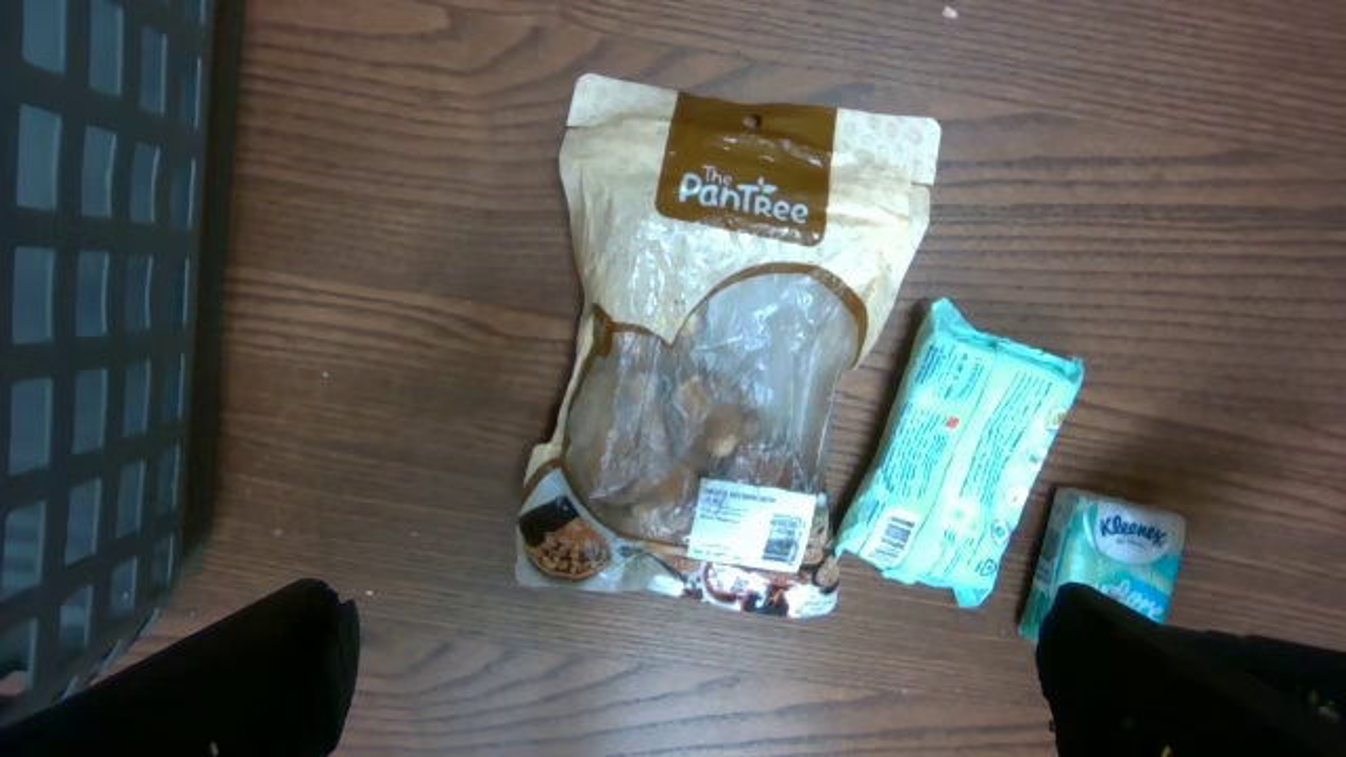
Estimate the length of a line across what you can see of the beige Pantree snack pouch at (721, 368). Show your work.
Actual size ~ 21.6 cm
Edge pixels: (692, 595), (755, 105)
Size in pixels = sqrt((755 - 692)**2 + (595 - 105)**2) = 494 px
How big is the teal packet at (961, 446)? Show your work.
Actual size ~ 11.8 cm
Edge pixels: (902, 581), (1008, 339)
Size in pixels = sqrt((1008 - 902)**2 + (581 - 339)**2) = 264 px
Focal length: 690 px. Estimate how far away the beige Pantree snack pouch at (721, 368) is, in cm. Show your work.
Depth = focal length * actual size / size in pixels = 690 * 21.6 / 494 = 30.2 cm
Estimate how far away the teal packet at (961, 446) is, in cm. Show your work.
Depth = focal length * actual size / size in pixels = 690 * 11.8 / 264 = 30.8 cm
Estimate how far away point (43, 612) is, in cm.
20.2
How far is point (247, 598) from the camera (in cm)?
32.4
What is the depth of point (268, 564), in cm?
32.2
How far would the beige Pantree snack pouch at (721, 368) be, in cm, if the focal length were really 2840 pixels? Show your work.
Depth = focal length * actual size / size in pixels = 2840 * 21.6 / 494 = 124.2 cm
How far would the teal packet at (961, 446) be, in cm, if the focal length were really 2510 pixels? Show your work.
Depth = focal length * actual size / size in pixels = 2510 * 11.8 / 264 = 112.2 cm
